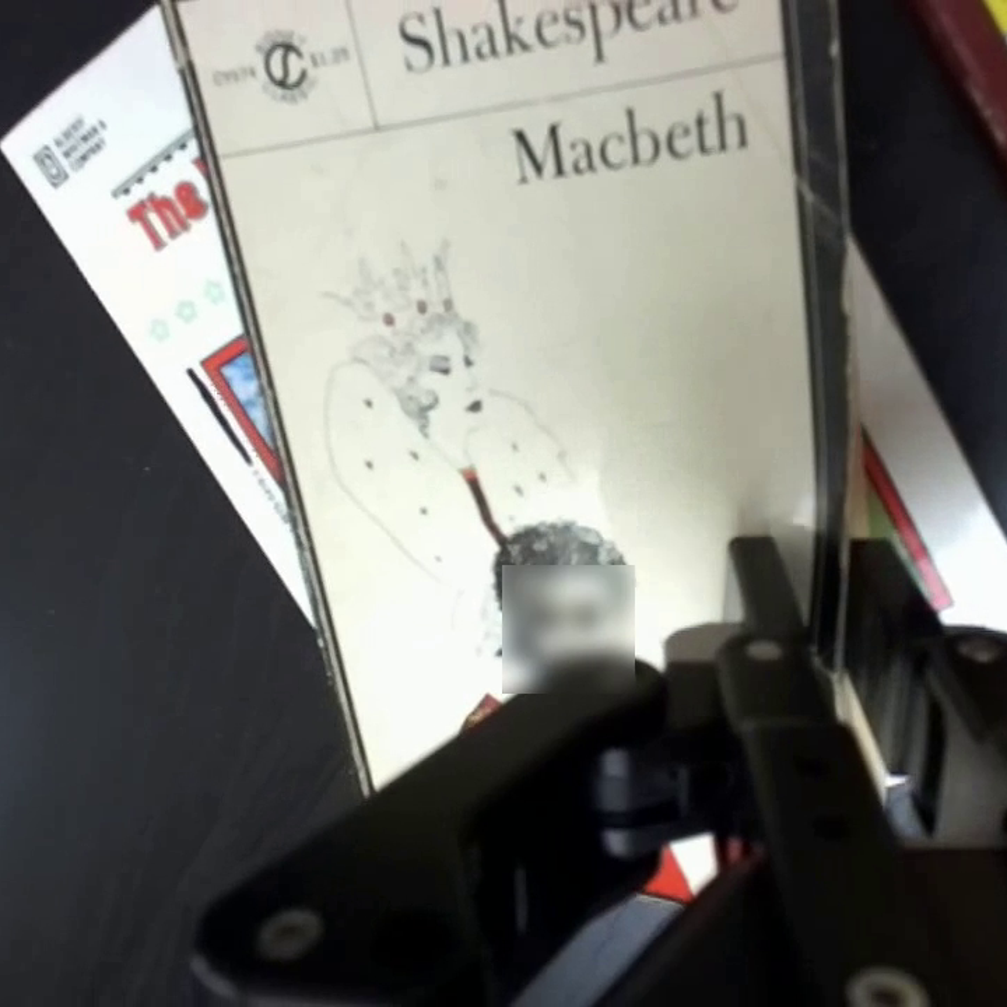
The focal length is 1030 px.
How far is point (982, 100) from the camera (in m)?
0.169
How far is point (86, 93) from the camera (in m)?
0.203
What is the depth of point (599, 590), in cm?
19.9
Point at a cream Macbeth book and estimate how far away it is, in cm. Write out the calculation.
Pixel: (530, 176)
Endpoints: (271, 395), (842, 253)
Size in pixels = sqrt((842 - 271)^2 + (395 - 253)^2) = 588 px
Real size ≈ 11.1 cm
Depth = focal length * real size / size in pixels = 1030 * 11.1 / 588 = 19.4 cm
